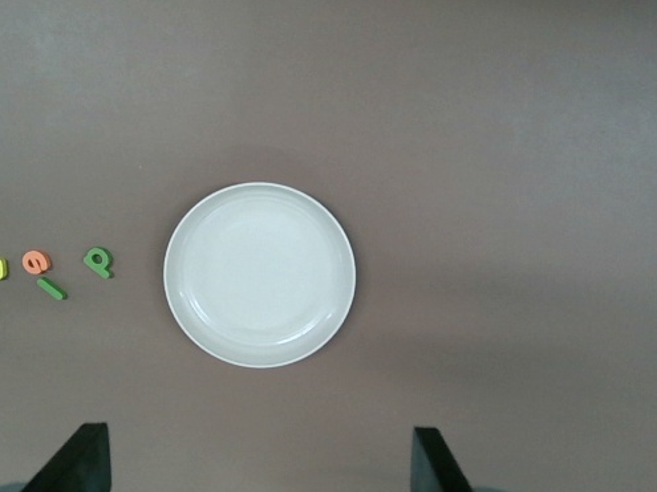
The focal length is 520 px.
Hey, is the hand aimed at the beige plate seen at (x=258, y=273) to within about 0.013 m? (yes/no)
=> No
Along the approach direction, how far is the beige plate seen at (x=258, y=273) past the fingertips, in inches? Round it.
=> 15 in
